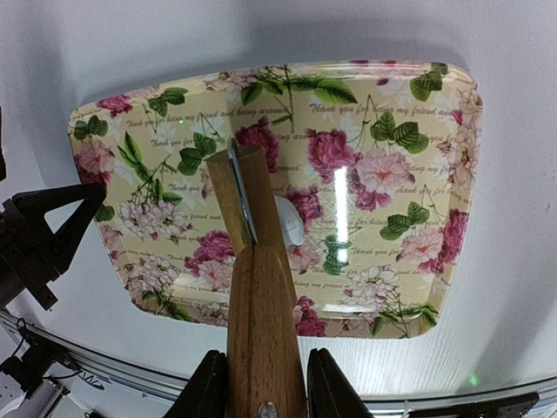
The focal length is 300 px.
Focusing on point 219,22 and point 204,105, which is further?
point 204,105

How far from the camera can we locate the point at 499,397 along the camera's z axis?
0.265 metres

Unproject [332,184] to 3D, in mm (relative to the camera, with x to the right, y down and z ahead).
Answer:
(39, -16, 188)

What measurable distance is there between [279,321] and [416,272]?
0.503 ft

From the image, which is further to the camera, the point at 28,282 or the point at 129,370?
the point at 129,370

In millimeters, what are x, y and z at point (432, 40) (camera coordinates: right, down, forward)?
(91, -96, 136)

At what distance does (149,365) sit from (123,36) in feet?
1.396

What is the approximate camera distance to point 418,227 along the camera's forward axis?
0.620ft

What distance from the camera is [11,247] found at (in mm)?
154

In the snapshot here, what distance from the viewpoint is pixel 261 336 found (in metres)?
0.089

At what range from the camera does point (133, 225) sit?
9.71 inches

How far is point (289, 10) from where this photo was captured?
0.484 ft

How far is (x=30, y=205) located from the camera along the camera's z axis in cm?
17.4

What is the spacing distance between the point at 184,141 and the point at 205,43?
0.223 feet

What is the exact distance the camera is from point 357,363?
0.899ft

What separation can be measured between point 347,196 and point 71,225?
21.6 cm

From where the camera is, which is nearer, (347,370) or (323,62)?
(323,62)

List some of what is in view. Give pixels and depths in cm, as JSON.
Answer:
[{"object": "rolling pin", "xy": [251, 261], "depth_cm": 12.4}, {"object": "dough", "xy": [291, 222], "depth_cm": 19.4}]
